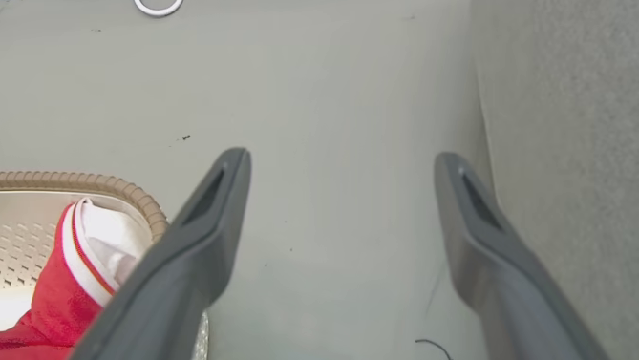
**Question:** Estimate the camera's range to the spot at pixel (536, 297). I need it in centimetres.
**Answer:** approx. 6.8 centimeters

**Question:** Estimate the camera's range to the spot at pixel (555, 115). I need it in centimetres.
**Answer:** approx. 18.6 centimeters

**Question:** Estimate the camera's range to the spot at pixel (601, 255). I need it in centimetres.
**Answer:** approx. 14.8 centimeters

**Question:** Estimate the camera's range to the spot at pixel (330, 50). I need it in centimetres.
**Answer:** approx. 54.1 centimeters

